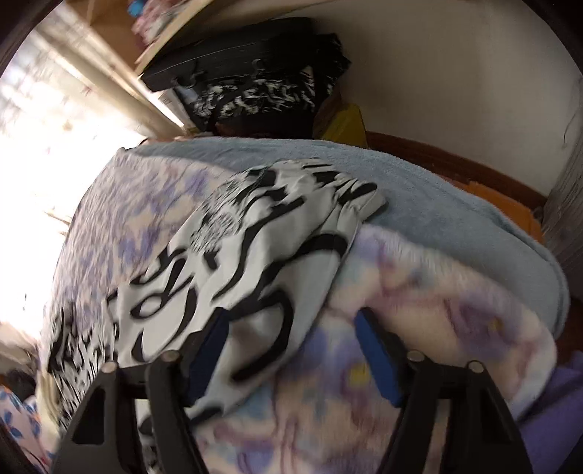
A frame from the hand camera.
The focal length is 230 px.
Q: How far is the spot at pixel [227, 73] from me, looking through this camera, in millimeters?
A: 521 millimeters.
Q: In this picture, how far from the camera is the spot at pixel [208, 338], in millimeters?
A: 82 millimeters.
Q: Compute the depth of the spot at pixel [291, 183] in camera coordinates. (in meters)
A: 0.176 meters.
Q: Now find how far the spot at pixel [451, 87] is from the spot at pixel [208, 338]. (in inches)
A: 29.6 inches.
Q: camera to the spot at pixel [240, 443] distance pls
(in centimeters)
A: 10.1 centimeters.
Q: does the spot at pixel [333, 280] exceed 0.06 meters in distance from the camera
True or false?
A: True.
